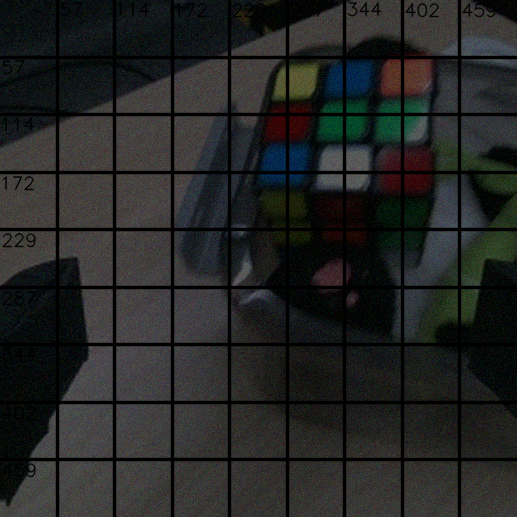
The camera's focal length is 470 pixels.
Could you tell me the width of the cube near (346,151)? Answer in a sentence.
The physical width of the cube near (346,151) comes out to 5.6 cm.
